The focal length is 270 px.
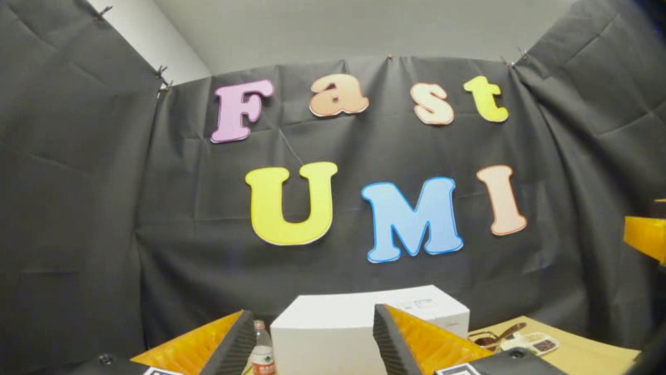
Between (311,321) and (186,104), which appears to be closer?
(311,321)

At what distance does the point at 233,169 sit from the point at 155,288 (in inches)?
26.20

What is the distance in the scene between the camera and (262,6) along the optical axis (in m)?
1.95

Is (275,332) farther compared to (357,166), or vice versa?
(357,166)

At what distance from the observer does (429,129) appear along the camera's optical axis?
1079 millimetres

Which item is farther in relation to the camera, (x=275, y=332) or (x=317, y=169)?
(x=317, y=169)

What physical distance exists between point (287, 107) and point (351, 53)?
1936 mm

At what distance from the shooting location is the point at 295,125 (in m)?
1.10

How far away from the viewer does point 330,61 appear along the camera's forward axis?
49.87 inches

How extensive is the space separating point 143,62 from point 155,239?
1062mm

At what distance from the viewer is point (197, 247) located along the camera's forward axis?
895mm

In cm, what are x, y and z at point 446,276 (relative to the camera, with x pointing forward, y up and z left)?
(86.0, -36.3, -41.8)

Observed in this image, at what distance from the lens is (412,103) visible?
1131mm

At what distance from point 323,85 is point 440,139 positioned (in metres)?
0.60

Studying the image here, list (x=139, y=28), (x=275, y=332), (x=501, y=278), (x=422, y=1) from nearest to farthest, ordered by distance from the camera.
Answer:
(x=275, y=332)
(x=501, y=278)
(x=139, y=28)
(x=422, y=1)

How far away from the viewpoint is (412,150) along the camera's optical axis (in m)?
1.04

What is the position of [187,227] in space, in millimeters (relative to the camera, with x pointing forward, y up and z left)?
(918, -178, 566)

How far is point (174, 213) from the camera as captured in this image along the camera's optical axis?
937 mm

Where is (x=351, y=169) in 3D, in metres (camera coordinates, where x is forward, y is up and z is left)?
(1.019, 0.080, -0.071)

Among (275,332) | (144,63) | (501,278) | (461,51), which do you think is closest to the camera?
(275,332)

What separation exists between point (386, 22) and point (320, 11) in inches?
25.63

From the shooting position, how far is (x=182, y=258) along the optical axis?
0.88 m

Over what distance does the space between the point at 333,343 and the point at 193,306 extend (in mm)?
670
